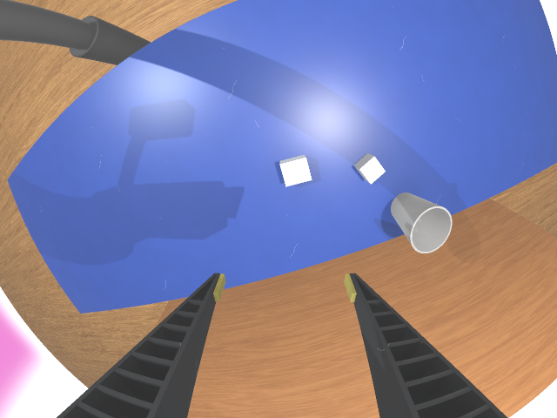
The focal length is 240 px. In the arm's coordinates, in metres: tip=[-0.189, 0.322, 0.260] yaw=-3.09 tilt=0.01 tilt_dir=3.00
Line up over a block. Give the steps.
Block: at (295, 170)
Spot straight below the gripper: (283, 169)
Gap right in the image ≈ 0.018 m
Gap up in the image ≈ -0.001 m
Image right, in the arm's axes = (cos(yaw), sin(yaw)) = (cos(-3.09), sin(-3.09)) = (-0.999, -0.052)
Image up, in the arm's axes = (-sin(yaw), cos(yaw)) = (0.052, -0.999)
Move = gap right · image right + gap up · image up = 0.018 · (-0.999, -0.052) + (-0.001) · (0.052, -0.999) = (-0.018, 0.000) m
New position = tip + move = (-0.189, 0.322) + (-0.018, 0.000) = (-0.207, 0.322) m
Length of the move = √((-0.018)² + 0.000²) = 0.018 m
Lined up to begin with (within 0.02 m)? 0.018 < 0.02, so yes
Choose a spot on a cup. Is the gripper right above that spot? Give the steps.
Cup: at (426, 226)
Spot straight below the gripper: (283, 169)
Gap right in the image ≈ 0.253 m
Gap up in the image ≈ -0.091 m
Image right, in the arm's axes = (cos(yaw), sin(yaw)) = (cos(-3.09), sin(-3.09)) = (-0.999, -0.052)
Image up, in the arm's axes = (-sin(yaw), cos(yaw)) = (0.052, -0.999)
Move = gap right · image right + gap up · image up = 0.253 · (-0.999, -0.052) + (-0.091) · (0.052, -0.999) = (-0.257, 0.078) m
New position = tip + move = (-0.189, 0.322) + (-0.257, 0.078) = (-0.446, 0.400) m
Length of the move = √((-0.257)² + 0.078²) = 0.269 m
Lined up (within 0.02 m)? 0.269 ≥ 0.02, so no
